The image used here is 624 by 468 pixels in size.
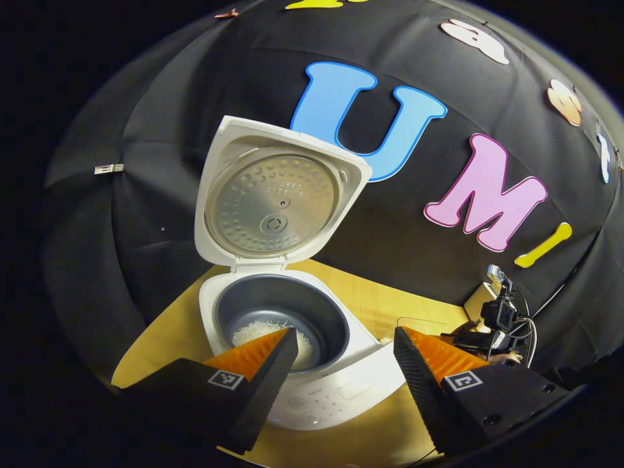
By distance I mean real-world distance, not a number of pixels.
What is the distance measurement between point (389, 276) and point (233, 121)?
657 mm

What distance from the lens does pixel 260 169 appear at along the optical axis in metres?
0.234

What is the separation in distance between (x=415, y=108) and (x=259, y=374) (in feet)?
1.721

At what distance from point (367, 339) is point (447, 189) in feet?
1.400

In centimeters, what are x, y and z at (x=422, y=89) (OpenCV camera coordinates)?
(21.7, -36.6, 30.1)

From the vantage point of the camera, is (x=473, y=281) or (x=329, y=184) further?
(x=473, y=281)

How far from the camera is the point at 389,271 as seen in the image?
2.091ft

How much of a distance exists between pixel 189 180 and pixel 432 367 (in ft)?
2.318

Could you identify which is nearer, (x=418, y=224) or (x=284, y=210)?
(x=284, y=210)

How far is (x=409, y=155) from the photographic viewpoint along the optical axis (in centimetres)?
40.2

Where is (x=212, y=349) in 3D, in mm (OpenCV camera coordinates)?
(-122, 147, 187)

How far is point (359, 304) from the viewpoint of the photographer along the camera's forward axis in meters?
0.580

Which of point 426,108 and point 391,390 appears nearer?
point 391,390

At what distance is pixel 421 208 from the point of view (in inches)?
18.60

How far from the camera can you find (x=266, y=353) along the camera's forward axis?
0.342 ft

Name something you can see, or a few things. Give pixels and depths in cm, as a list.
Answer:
- open rice cooker (283,318): 37.9 cm

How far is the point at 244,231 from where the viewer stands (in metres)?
0.294

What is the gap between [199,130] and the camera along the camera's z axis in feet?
1.527
